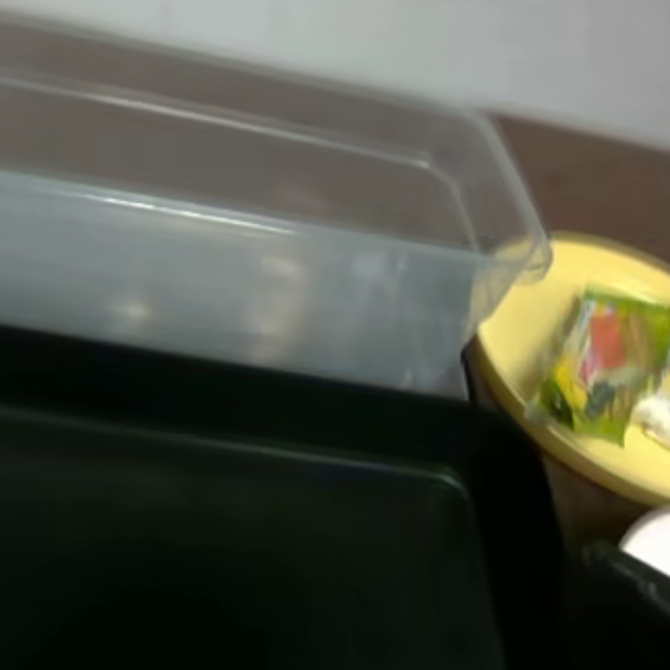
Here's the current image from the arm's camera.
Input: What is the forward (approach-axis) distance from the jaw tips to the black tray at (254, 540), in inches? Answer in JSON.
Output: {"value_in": 5.0}
